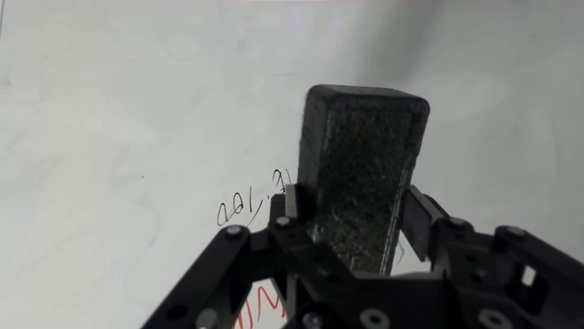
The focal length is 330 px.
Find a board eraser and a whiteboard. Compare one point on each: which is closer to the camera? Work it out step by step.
Board eraser: at (363, 122), depth ≈ 14.2 cm
Whiteboard: at (155, 87), depth ≈ 41.9 cm
Comparison: 14.2 < 41.9
Answer: board eraser
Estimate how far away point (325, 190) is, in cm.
14.9
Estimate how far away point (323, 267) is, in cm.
9.3
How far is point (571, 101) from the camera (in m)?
0.439
